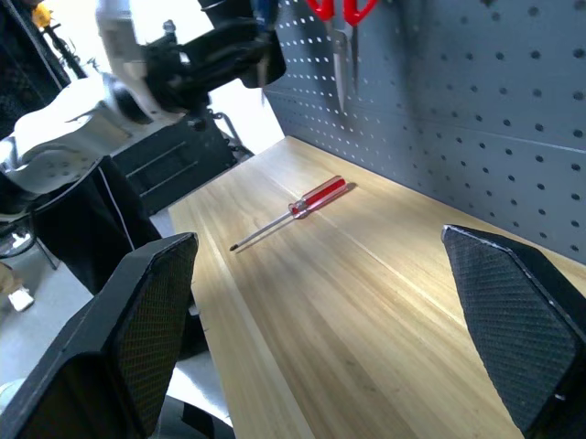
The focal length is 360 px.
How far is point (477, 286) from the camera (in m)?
0.085
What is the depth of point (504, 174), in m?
0.293
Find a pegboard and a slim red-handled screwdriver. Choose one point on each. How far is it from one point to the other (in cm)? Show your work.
Pegboard: at (467, 112), depth ≈ 28.9 cm
Slim red-handled screwdriver: at (336, 185), depth ≈ 48.9 cm
Difference in the image plane ≈ 8.9 cm
Depth difference = 48.9 - 28.9 = 20.0 cm
Total distance = √(difference in the image plane² + depth difference²) = √(8.9² + 20.0²) = 21.9 cm
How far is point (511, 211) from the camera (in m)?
0.307
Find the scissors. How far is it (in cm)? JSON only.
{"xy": [354, 16], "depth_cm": 29.4}
